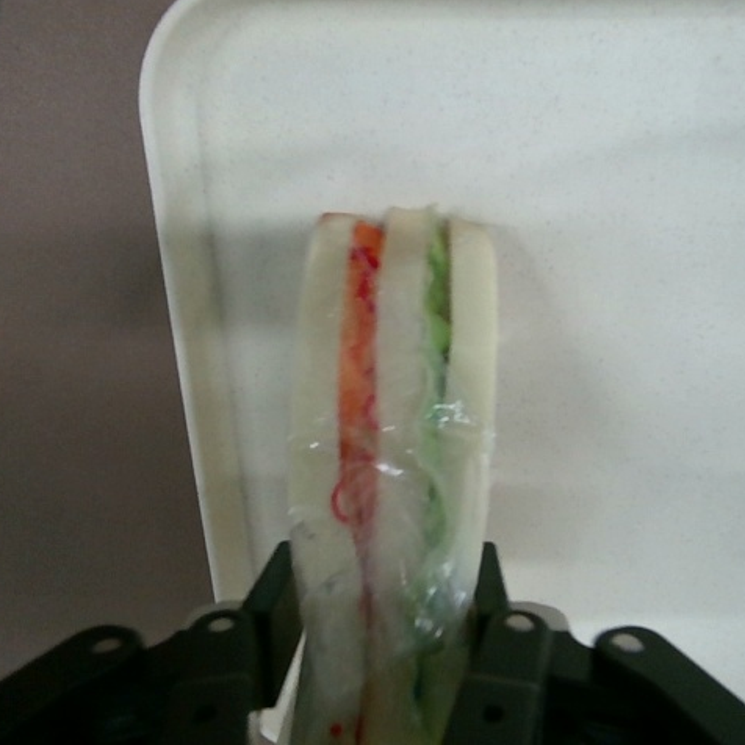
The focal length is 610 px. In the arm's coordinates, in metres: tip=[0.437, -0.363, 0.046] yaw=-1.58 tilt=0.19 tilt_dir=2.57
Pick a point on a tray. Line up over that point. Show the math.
Tray: pixel (697, 174)
Going straight down, the gripper lands at: (389, 572)
Gap right in the image ≈ 0.080 m
Gap up in the image ≈ 0.101 m
Image right, in the arm's axes = (cos(yaw), sin(yaw)) = (cos(-1.58), sin(-1.58)) = (-0.009, -1.000)
Image up, in the arm's axes = (-sin(yaw), cos(yaw)) = (1.000, -0.009)
Move = gap right × image right + gap up × image up = 0.080 × (-0.009, -1.000) + 0.101 × (1.000, -0.009) = (0.100, -0.081) m
Target = tip + move = (0.437, -0.363) + (0.100, -0.081) = (0.537, -0.444) m
Distance to move = √(0.100² + (-0.081)²) = 0.129 m
Already lined up (within 0.02 m)? 0.129 ≥ 0.02, so no
